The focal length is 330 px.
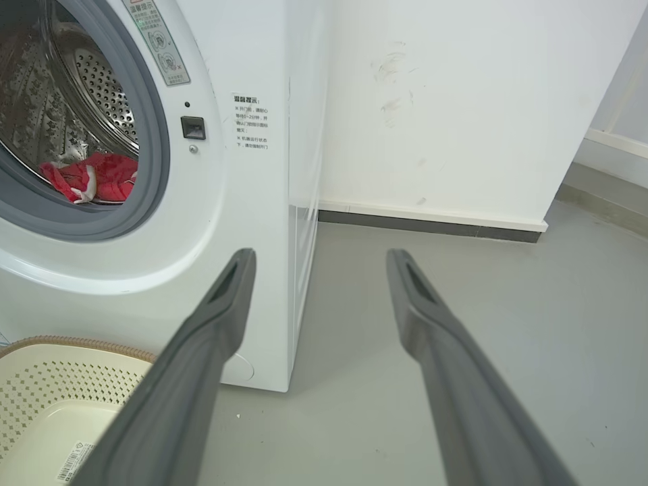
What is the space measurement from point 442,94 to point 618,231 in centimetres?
83.6

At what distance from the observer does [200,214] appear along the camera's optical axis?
15.10 inches

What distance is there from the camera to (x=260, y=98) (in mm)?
283

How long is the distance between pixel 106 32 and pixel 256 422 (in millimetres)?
579

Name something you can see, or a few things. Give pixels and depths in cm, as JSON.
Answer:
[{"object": "cream basket", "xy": [13, 406], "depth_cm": 49.0}]

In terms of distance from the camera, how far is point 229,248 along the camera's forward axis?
0.388m

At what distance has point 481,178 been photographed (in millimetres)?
936

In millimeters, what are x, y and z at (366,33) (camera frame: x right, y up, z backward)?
(98, 485, -757)

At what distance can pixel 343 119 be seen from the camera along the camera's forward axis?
878mm

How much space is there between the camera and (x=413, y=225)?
1046 millimetres

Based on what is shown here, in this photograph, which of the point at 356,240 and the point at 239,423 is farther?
the point at 356,240

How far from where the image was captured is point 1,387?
1.544 feet

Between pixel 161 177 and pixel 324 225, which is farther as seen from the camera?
pixel 324 225

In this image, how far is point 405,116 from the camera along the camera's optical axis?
0.858m

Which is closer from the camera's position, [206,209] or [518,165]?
[206,209]

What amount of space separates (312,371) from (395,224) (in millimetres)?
563

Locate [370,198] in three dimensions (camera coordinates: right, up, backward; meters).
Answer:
(0.140, 0.136, -1.008)

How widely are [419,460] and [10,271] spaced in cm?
69.0
